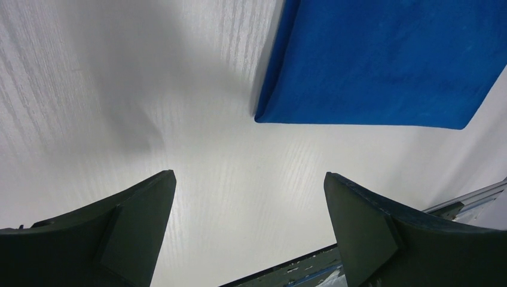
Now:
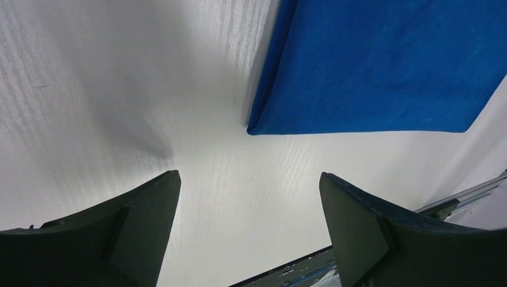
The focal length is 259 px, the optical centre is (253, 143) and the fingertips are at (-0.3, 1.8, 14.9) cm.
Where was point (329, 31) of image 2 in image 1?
[329, 25]
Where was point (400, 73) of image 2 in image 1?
[398, 67]
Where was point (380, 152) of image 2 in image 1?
[381, 150]
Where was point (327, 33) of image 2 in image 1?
[328, 27]
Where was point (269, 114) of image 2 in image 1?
[275, 102]
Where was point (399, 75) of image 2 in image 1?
[396, 68]
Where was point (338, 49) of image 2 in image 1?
[339, 42]
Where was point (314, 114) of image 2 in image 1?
[316, 104]
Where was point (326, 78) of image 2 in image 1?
[327, 70]
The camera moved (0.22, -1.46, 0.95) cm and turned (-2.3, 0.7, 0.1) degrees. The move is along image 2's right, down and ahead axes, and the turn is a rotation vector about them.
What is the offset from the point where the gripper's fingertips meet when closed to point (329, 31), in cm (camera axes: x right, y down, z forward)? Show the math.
Same point in image 1: (329, 25)
Lens distortion: small
With the camera's turn undone = (329, 25) rotated by (2.3, -0.7, -0.1) degrees = (327, 13)
Disparity in y = 13 - 31 = -18 px
Pixels from centre = 13 - 143 = -130 px
Depth = (focal length * move down - pixels from centre * move ahead) / disparity = (259 * (-1.46) - (-130) * 0.95) / (-18) = (-378.14 - (-123.5)) / (-18) = -254.64 / (-18) = 14.1 cm
Right of the camera = (x - centre x) * depth / focal length = (329 - 253) * 14.1 / 259 = 4.1 cm
Down from the camera = (y - centre y) * depth / focal length = (31 - 143) * 14.1 / 259 = -6.1 cm
Offset = (right, down, depth) - fingertips = (4.1, -6.1, 14.1) - (-0.3, 1.8, 14.9) = (4.4, -7.9, -0.8) cm
Is that point where the fingertips would close? no
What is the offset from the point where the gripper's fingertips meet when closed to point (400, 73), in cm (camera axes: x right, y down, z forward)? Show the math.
Same point in image 1: (398, 67)
Lens distortion: small
With the camera's turn undone = (398, 67) rotated by (2.3, -0.7, -0.1) degrees = (396, 56)
Disparity in y = 56 - 73 = -17 px
Pixels from centre = 56 - 143 = -87 px
Depth = (focal length * move down - pixels from centre * move ahead) / disparity = (259 * (-1.46) - (-87) * 0.95) / (-17) = (-378.14 - (-82.65)) / (-17) = -295.49 / (-17) = 17.4 cm
Right of the camera ≈ 10.0 cm
Down from the camera ≈ -4.8 cm
Offset = (right, down, depth) - fingertips = (10.0, -4.8, 17.4) - (-0.3, 1.8, 14.9) = (10.3, -6.6, 2.5) cm
Is that point where the fingertips would close? no
